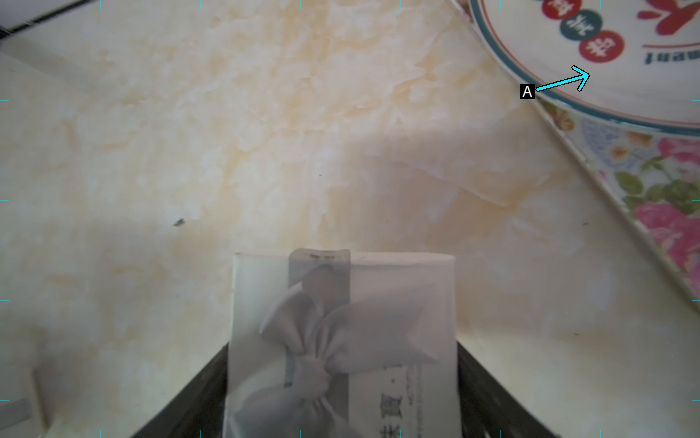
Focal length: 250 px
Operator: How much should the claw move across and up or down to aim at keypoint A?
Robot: Right: 130 millimetres; up: 90 millimetres.
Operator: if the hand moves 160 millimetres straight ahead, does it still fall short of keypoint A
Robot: No.
